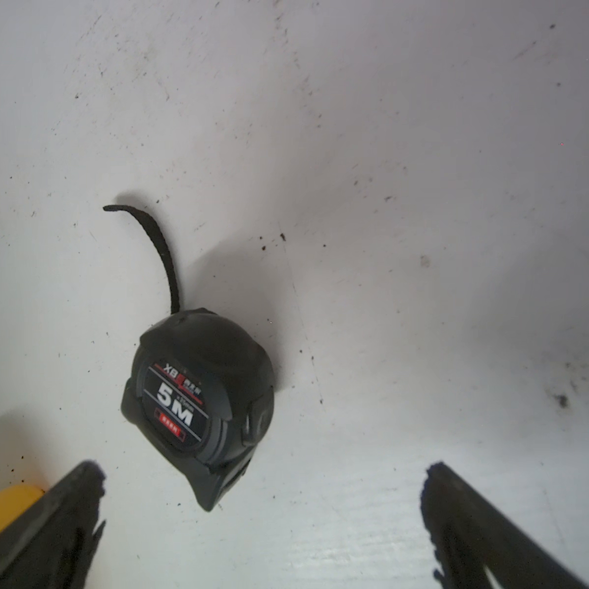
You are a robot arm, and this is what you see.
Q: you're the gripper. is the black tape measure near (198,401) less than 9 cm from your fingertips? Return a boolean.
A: True
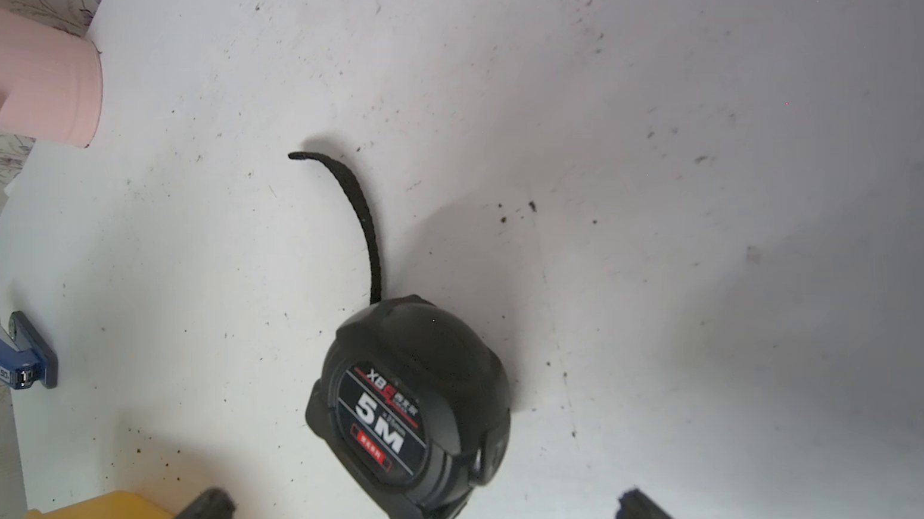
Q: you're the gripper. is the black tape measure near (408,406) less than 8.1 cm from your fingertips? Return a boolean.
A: True
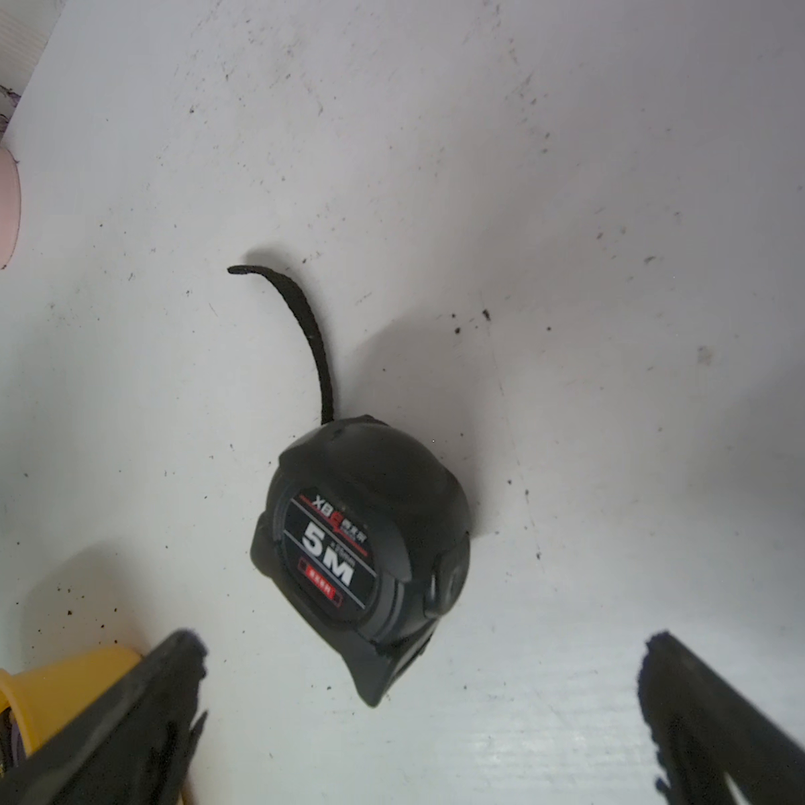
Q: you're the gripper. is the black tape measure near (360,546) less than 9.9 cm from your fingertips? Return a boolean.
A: True
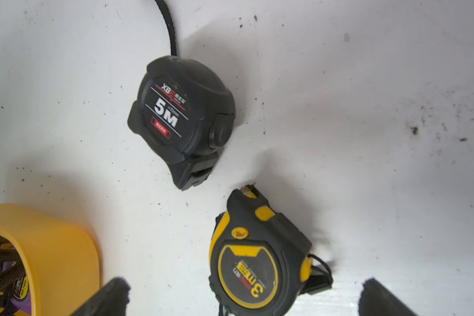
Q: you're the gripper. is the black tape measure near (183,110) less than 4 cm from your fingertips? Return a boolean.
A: False
